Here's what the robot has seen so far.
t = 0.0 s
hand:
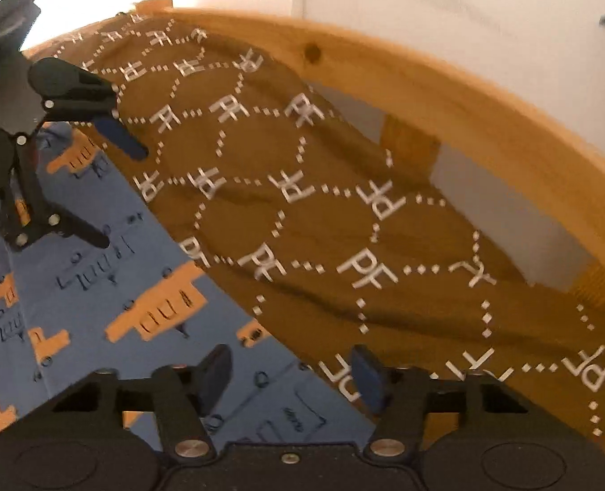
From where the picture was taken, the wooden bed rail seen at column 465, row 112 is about 18 cm away.
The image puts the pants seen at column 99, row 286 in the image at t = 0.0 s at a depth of 24 cm.
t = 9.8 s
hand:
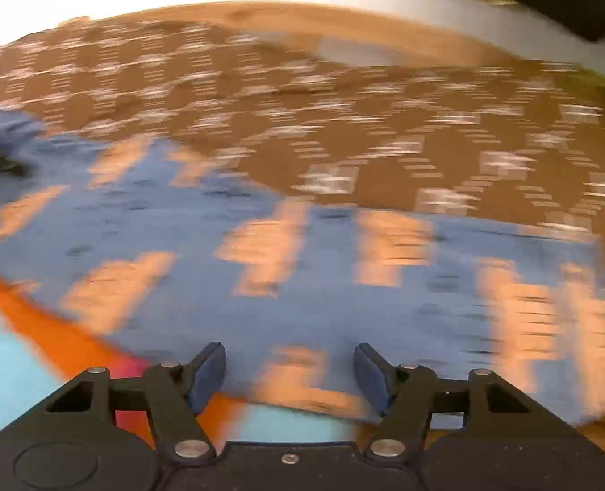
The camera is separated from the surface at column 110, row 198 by 26 cm.
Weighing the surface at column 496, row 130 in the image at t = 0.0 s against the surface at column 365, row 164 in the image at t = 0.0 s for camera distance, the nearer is the surface at column 496, row 130 in the image at t = 0.0 s.
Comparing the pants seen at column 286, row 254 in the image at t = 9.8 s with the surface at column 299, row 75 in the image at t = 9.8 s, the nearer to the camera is the pants seen at column 286, row 254 in the image at t = 9.8 s.
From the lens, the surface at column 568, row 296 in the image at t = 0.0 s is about 16 cm away.
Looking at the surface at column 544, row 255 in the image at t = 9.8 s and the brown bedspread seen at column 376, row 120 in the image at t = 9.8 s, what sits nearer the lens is the surface at column 544, row 255 in the image at t = 9.8 s.
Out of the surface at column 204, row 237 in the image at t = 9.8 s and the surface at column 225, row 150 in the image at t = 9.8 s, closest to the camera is the surface at column 204, row 237 in the image at t = 9.8 s.
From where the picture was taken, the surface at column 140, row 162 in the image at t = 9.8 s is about 30 cm away.
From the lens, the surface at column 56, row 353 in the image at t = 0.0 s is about 20 cm away.
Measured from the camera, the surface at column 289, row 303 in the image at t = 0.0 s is 22 cm away.
